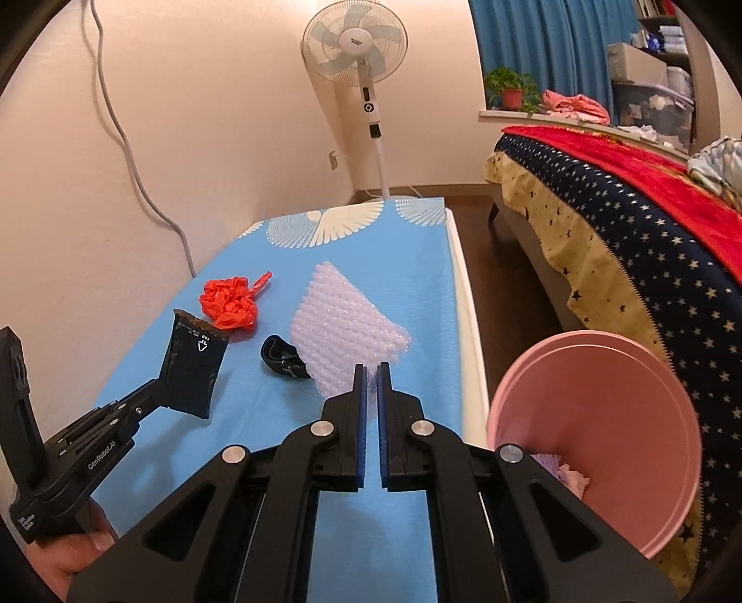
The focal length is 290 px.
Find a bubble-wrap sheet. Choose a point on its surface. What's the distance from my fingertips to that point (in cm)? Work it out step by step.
Where the fingertips would meet: at (372, 383), depth ≈ 12.9 cm
Bubble-wrap sheet: at (343, 319), depth ≈ 16.0 cm
Ahead = object depth - fingertip depth = 16.0 - 12.9 = 3.1 cm
Right of the fingertips ≈ -1.6 cm
Down from the fingertips ≈ -2.8 cm
Distance = sqrt(ahead^2 + right^2 + down^2) = sqrt(3.1^2 + (-1.6)^2 + (-2.8)^2) = 4.5 cm
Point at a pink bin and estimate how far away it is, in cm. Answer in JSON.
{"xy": [598, 417], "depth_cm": 26.1}
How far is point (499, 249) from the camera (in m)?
1.05
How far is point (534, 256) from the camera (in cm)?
65.9
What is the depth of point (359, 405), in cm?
9.1
